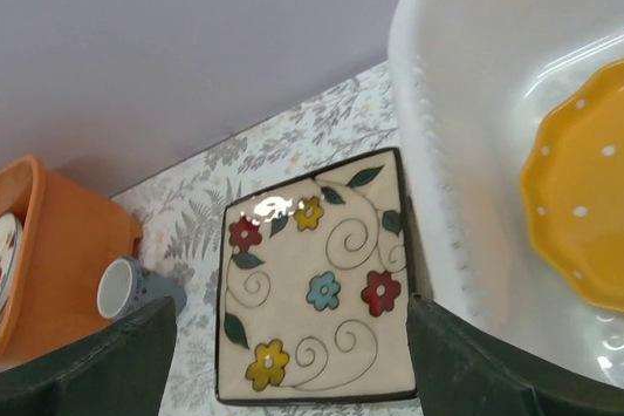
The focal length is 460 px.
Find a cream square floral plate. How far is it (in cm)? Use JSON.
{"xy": [316, 279], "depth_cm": 41.8}
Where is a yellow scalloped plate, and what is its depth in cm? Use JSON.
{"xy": [595, 176], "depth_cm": 32.5}
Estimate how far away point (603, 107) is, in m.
0.332
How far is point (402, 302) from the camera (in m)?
0.354
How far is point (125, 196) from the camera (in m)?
0.744
